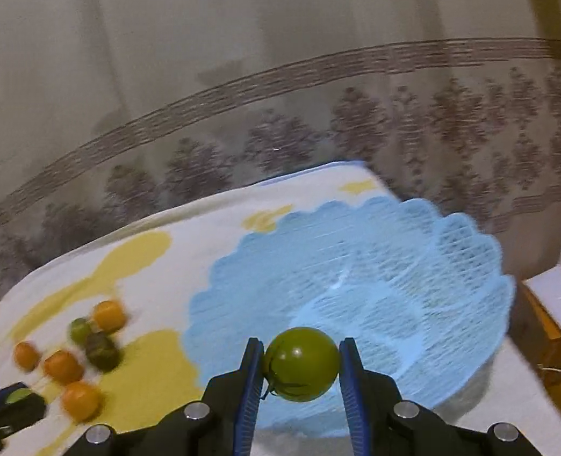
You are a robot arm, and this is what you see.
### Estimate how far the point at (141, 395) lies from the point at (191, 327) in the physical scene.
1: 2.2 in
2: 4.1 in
2

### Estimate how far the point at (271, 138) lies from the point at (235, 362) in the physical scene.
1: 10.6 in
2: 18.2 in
2

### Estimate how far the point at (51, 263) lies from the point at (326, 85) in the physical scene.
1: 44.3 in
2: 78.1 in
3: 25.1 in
3

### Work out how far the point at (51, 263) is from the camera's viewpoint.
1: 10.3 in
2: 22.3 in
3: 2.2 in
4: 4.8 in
2

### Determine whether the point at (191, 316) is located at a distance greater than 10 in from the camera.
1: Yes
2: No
2

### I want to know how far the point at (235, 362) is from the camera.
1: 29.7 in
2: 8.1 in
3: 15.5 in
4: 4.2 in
2

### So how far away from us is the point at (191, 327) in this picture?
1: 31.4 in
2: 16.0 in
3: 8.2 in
3

